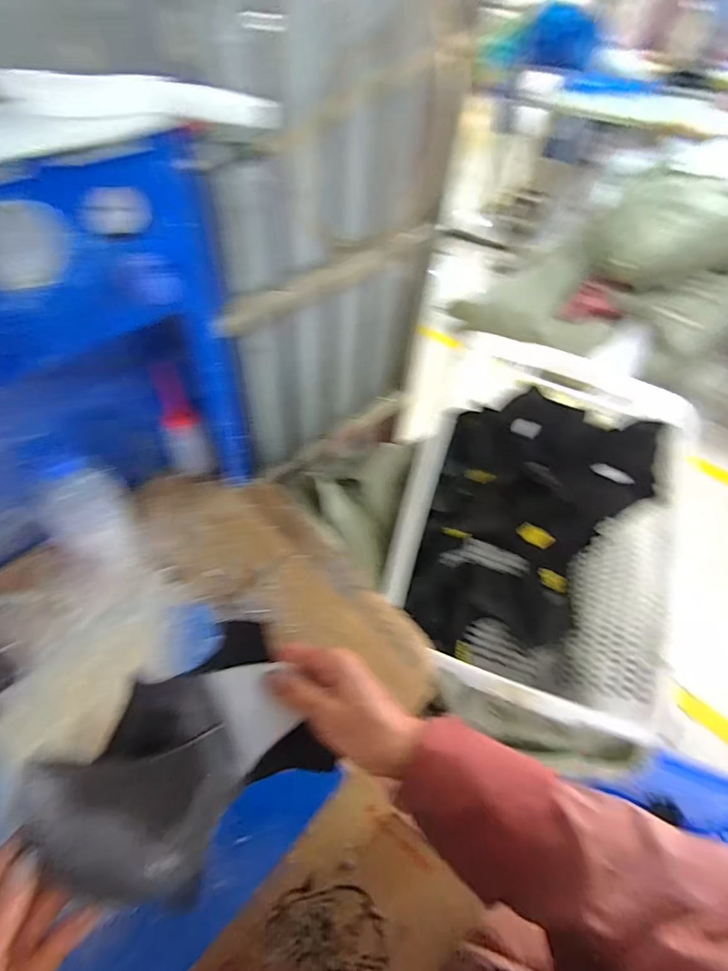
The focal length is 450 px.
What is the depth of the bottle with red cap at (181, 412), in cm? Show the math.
Edges: (162, 361), (197, 476)
True span ≈ 17.1 cm
Span in the image = √((197 - 162)² + (476 - 361)²) = 120 px
Depth = focal length × true span / span in the image = 450 × 17.1 / 120 = 64.1 cm
